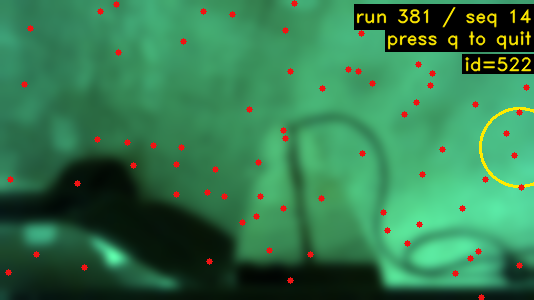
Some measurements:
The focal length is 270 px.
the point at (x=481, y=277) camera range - 56.2 cm
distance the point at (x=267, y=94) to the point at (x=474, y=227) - 48.6 cm
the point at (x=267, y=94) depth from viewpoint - 46.6 cm
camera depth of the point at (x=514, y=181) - 49.8 cm
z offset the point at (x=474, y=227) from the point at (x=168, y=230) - 17.6 cm
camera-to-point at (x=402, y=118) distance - 46.7 cm
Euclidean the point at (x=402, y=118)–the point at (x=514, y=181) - 25.7 cm
